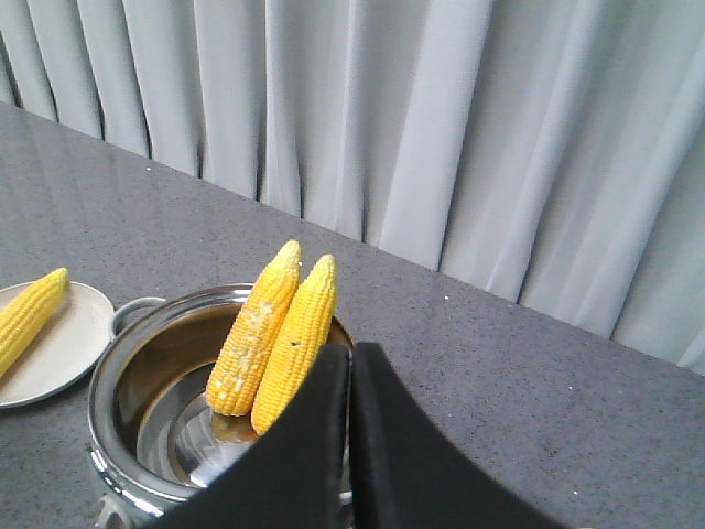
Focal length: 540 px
Which way, left or right, would the yellow corn cob at pixel 236,375 travel in the picture if someone kicked it straight away from the bright yellow husked cob at pixel 23,319?

right

Moving from the yellow corn cob at pixel 236,375 to the bright yellow husked cob at pixel 23,319, does the horizontal pixel coordinate increase?

no

